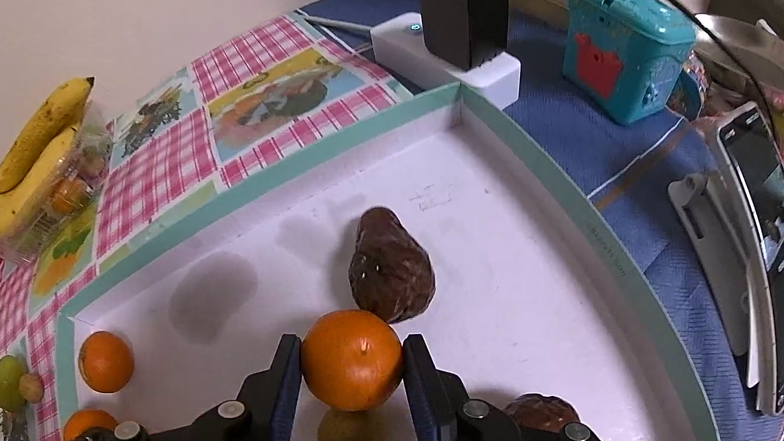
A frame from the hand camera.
Between saying the white tray near (540, 304) is on the photo's right and saying it is on the photo's left, which is the mistake, the first or the second? Format: JSON
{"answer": "the second"}

When adding a border on one side to centre the white tray near (540, 304), which side is left without a border, right or left? Format: JSON
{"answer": "left"}

A curtain is lowered over the photo from its top edge. Which of the orange near (351, 363) or the dark wrinkled fruit near (392, 276) gets covered first? Format: JSON
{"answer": "the dark wrinkled fruit"}

